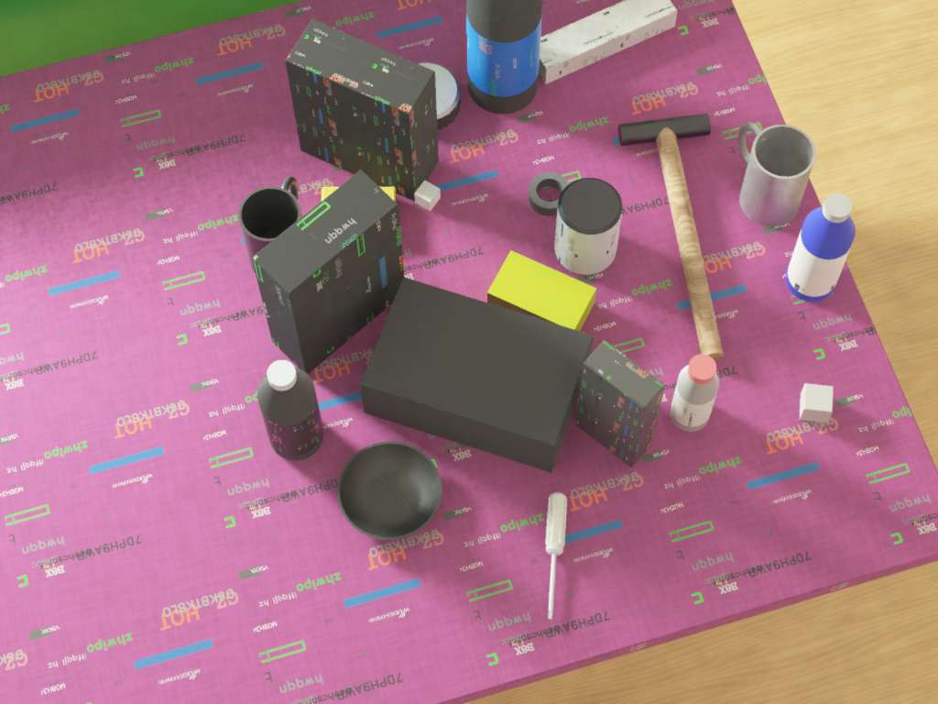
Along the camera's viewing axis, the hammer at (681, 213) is seven feet out.
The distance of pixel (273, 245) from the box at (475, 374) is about one foot.
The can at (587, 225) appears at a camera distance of seven feet.
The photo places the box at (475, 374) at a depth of seven feet.
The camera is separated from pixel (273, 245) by six feet.
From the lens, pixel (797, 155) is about seven feet away.
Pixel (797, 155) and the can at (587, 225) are one foot apart.
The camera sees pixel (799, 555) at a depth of seven feet.
